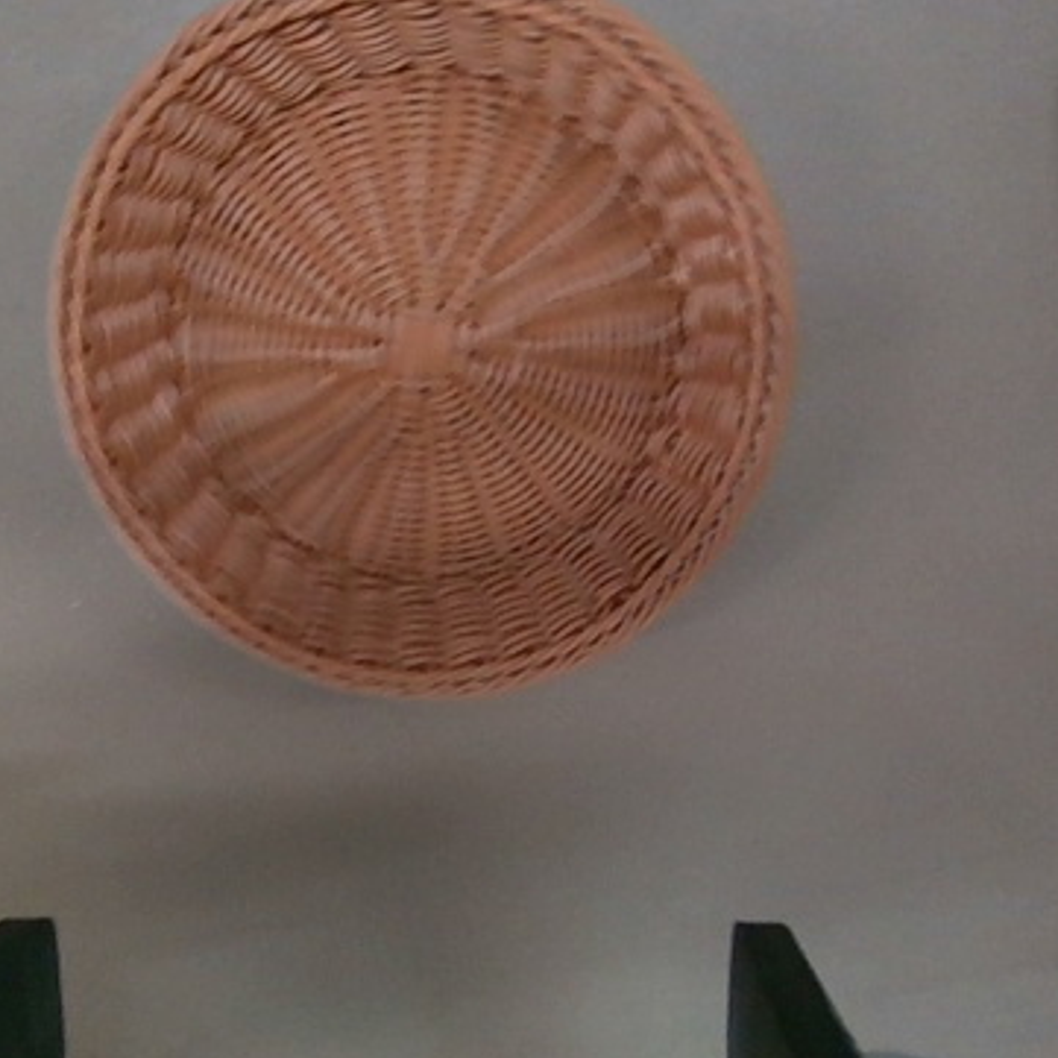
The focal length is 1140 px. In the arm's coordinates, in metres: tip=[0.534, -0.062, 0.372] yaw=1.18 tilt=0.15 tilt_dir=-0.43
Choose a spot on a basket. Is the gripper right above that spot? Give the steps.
Basket: pixel (420, 326)
Spot straight below the gripper: (459, 442)
Offset right in the picture: about -0.016 m
Offset up in the picture: about 0.051 m
Picture right, in the arm's axes = (cos(yaw), sin(yaw)) = (cos(1.18), sin(1.18)) = (0.381, 0.925)
Picture up, in the arm's axes = (-sin(yaw), cos(yaw)) = (-0.925, 0.381)
Move = offset right * picture right + offset up * picture up = -0.016 * (0.381, 0.925) + 0.051 * (-0.925, 0.381) = (-0.053, 0.005) m
Goal = tip + move = (0.534, -0.062) + (-0.053, 0.005) = (0.481, -0.057) m
Distance to move = sqrt((-0.053)^2 + 0.005^2) = 0.053 m
Lined up (within 0.02 m)? 0.053 >= 0.02, so no
